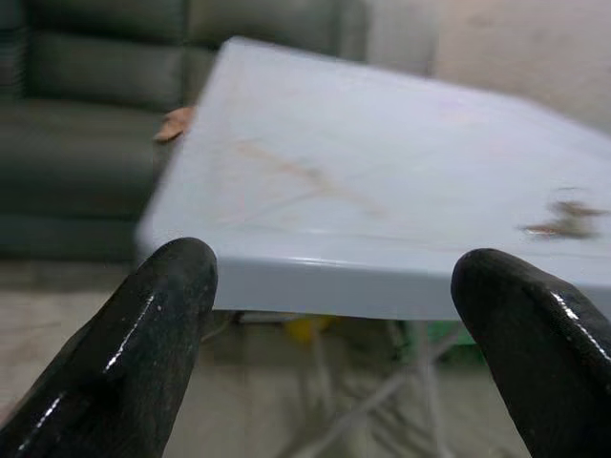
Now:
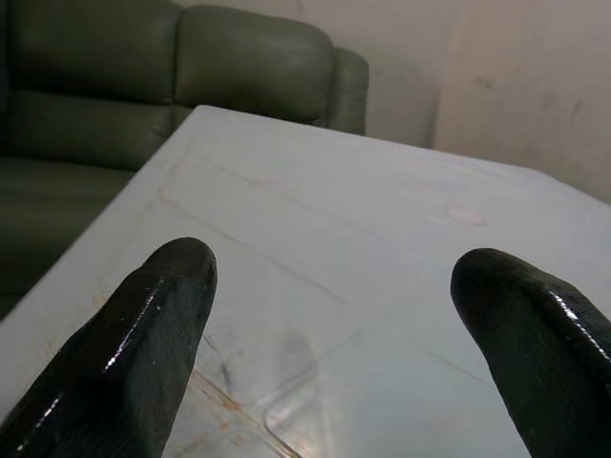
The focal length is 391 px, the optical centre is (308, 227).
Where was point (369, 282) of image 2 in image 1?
[388, 153]
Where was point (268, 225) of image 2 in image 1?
[311, 121]
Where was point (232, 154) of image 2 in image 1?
[267, 77]
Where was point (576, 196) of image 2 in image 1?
[551, 116]
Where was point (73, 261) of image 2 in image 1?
[196, 131]
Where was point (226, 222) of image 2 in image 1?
[281, 118]
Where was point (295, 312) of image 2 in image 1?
[342, 163]
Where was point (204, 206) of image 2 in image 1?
[262, 108]
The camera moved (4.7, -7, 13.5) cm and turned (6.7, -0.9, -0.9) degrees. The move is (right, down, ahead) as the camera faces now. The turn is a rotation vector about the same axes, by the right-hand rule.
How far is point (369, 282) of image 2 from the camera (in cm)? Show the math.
In image 1: (388, 153)
Lens distortion: small
Without the rotation = (388, 153) rotated by (-6.7, 0.9, 0.9) degrees = (394, 201)
Parallax in y = 201 - 282 = -81 px
Pixels from centre = 201 - 227 = -26 px
Depth = (focal length × move down - pixels from centre × move ahead) / parallax = (391 × (-7) - (-26) × 13.5) / (-81) = (-2737 - (-351)) / (-81) = -2386 / (-81) = 29.5 cm
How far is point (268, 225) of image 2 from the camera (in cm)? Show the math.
In image 1: (311, 121)
Lens distortion: small
Without the rotation = (311, 121) rotated by (-6.7, 0.9, 0.9) degrees = (318, 169)
Parallax in y = 169 - 225 = -56 px
Pixels from centre = 169 - 227 = -58 px
Depth = (focal length × move down - pixels from centre × move ahead) / parallax = (391 × (-7) - (-58) × 13.5) / (-56) = (-2737 - (-783)) / (-56) = -1954 / (-56) = 34.9 cm
